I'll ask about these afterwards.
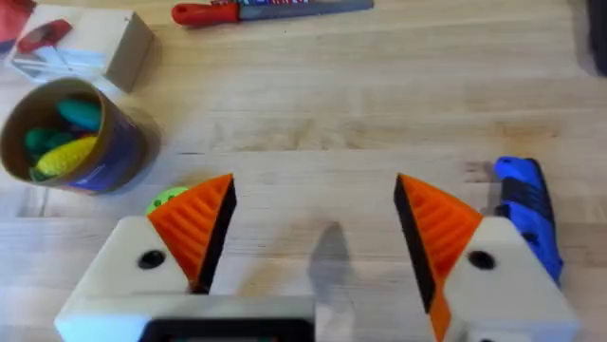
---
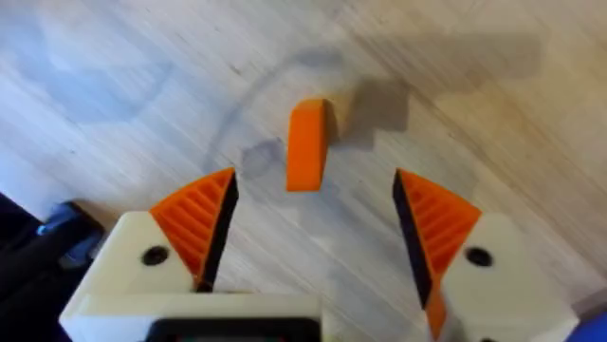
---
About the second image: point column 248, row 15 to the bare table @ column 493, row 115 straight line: 19.6 cm
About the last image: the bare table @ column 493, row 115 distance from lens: 25.8 cm
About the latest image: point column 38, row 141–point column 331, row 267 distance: 28.0 cm
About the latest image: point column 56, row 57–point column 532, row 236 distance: 41.2 cm
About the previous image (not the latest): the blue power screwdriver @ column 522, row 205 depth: 35.4 cm
